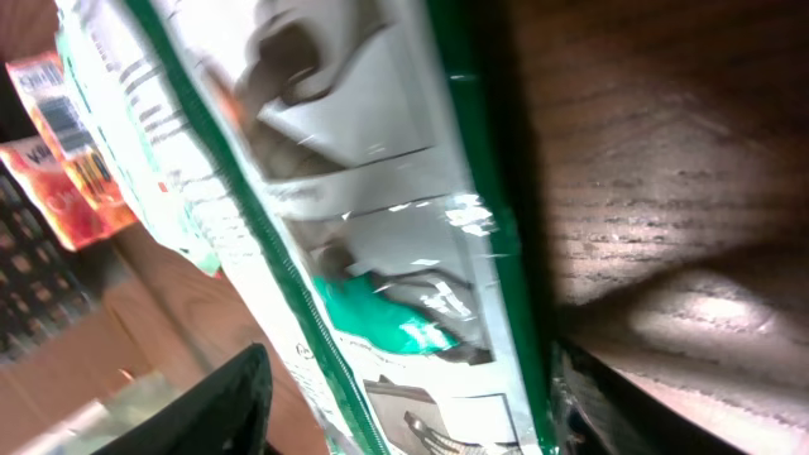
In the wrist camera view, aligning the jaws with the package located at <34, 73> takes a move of 6.8 inches to the left and 2.2 inches up.
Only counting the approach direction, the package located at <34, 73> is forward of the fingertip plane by 5.1 inches.
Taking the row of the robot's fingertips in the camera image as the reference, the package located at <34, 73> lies above it.
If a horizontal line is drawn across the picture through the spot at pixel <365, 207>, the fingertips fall below it.
